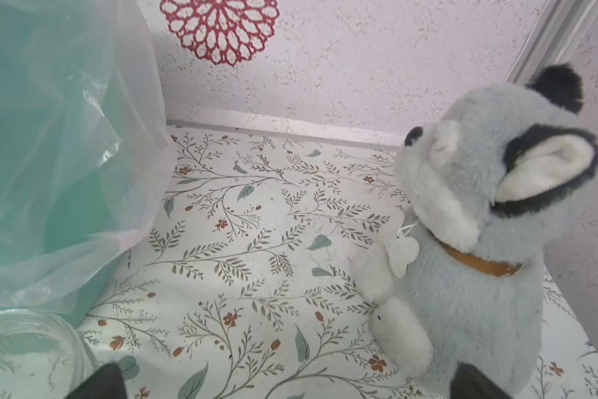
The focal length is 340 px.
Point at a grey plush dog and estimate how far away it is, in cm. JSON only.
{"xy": [493, 170], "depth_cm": 19.3}
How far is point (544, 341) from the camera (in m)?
0.336
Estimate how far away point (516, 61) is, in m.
0.533
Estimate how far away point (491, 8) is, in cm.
49.5
